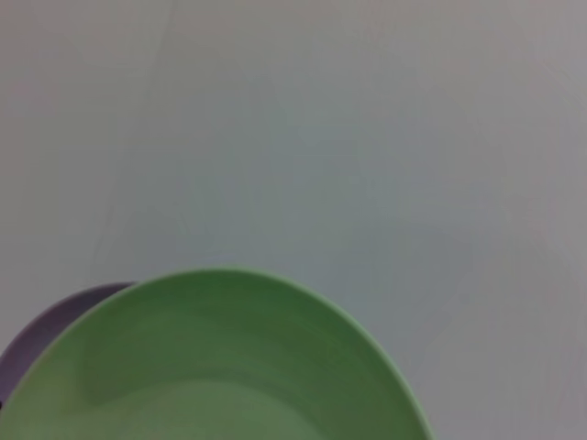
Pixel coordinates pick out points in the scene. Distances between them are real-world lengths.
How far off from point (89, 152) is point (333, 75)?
0.932 feet

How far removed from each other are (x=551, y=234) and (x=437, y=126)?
152 mm

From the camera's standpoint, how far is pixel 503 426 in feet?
1.677

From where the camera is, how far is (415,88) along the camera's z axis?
578mm

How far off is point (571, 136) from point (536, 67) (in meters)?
0.077

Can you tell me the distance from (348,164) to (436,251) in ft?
0.412

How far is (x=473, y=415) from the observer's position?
51.8 cm

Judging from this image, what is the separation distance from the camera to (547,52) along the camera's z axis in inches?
21.78

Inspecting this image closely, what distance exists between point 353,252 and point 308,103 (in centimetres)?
16.8

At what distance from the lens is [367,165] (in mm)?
576

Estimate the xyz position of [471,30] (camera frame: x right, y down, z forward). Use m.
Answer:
(0.176, -0.195, 0.573)

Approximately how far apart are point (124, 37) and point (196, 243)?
256 mm

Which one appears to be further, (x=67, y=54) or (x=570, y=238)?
(x=67, y=54)

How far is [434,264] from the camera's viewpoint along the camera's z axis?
55.0 cm

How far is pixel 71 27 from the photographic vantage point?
2.132 feet

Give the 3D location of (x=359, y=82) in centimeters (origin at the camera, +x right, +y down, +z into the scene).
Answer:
(6.4, -14.8, 58.9)

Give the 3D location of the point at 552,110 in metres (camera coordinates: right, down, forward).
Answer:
(0.246, -0.108, 0.545)

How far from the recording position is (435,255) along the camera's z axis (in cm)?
55.1

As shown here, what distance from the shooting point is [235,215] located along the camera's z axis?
59.1 cm
